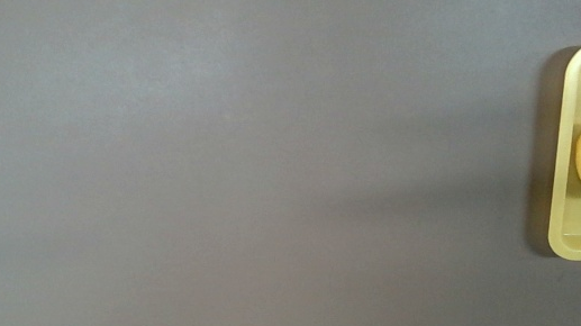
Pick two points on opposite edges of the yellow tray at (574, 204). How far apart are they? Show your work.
Actual span ≈ 24.4 cm
Opposite edges: (573, 56), (573, 259)
Apparent span = 259 − 56 = 203 px
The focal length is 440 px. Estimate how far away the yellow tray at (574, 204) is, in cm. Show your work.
Depth = focal length × actual span / apparent span = 440 × 24.4 / 203 = 52.9 cm
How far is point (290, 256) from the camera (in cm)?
61.0
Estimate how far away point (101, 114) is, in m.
0.600
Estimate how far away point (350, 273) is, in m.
0.604
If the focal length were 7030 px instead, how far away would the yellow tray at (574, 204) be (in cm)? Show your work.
Depth = focal length × actual span / apparent span = 7030 × 24.4 / 203 = 845.0 cm
